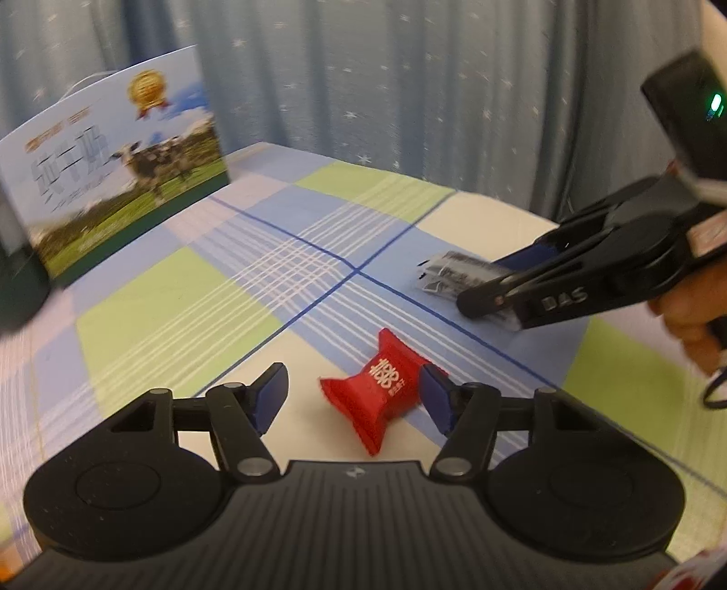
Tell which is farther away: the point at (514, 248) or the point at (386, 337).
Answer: The point at (514, 248).
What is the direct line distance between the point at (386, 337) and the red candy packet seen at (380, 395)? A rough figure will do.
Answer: 3 centimeters.
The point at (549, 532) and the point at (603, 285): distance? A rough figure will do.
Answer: 10 centimeters.
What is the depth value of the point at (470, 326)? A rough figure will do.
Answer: 21 centimeters.
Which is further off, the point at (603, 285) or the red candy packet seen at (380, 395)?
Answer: The red candy packet seen at (380, 395).
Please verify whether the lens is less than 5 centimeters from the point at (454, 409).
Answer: No.
